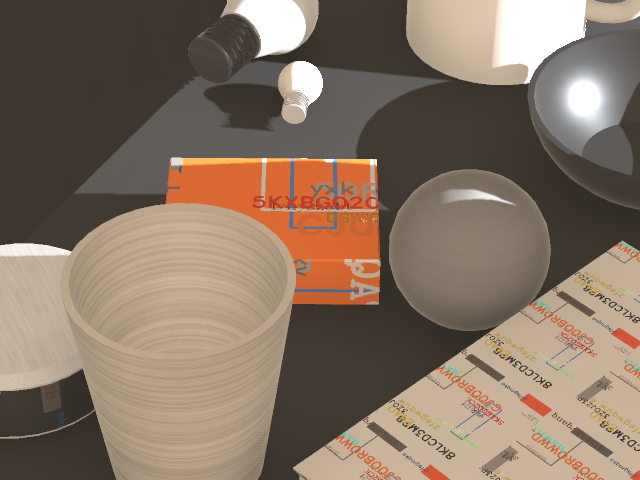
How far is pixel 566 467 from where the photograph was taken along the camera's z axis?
0.674 meters

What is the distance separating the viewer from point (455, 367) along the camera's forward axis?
714 mm

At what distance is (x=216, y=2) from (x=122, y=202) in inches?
33.00

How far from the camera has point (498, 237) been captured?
72.8 cm

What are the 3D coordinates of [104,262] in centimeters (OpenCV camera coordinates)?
(-8.0, 0.8, 67.9)

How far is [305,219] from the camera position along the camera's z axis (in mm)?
786

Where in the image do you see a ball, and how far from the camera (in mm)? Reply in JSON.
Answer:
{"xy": [469, 249], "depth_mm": 727}

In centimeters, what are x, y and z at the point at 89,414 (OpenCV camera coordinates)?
(-9.1, 6.9, 72.7)

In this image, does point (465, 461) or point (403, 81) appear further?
point (403, 81)

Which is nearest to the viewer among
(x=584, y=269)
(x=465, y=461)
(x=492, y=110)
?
(x=465, y=461)

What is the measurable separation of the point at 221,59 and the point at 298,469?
26.6 centimetres

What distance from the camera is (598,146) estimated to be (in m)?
0.863

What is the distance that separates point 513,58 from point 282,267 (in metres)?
0.274

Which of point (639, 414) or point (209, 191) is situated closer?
point (639, 414)

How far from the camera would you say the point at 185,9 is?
160.0 cm

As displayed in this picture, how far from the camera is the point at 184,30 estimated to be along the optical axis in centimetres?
161.1

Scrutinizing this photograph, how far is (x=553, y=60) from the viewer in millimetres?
857

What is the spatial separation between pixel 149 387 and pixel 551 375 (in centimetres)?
16.7
